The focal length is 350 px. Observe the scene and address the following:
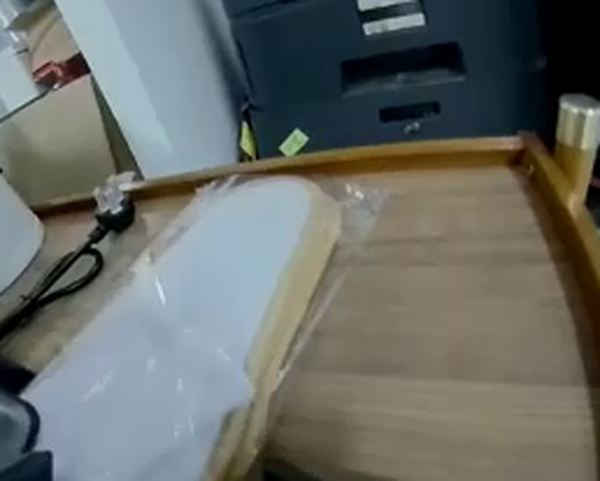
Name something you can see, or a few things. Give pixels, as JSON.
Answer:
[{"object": "pack", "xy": [175, 331]}]

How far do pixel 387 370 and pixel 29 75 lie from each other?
1.430 meters

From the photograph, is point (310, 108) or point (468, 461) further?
point (310, 108)

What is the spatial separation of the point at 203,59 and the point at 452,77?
53.5 cm

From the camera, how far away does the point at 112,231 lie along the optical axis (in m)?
0.263

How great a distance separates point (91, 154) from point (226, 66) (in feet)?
1.571

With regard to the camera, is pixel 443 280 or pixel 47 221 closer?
pixel 443 280

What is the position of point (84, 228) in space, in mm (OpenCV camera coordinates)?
(-195, -16, 286)

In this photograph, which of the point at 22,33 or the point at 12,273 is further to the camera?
the point at 22,33

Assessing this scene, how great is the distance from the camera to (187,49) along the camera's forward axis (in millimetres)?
729

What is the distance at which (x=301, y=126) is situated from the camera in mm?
702

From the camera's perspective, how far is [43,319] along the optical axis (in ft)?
0.647

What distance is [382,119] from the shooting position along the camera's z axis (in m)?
0.670

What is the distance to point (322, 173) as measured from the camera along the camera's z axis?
0.248m

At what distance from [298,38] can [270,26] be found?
5.2cm

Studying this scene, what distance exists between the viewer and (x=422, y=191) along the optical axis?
0.218m

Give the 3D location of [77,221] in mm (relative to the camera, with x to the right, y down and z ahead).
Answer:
(-213, -24, 300)

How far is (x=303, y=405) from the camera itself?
130 millimetres
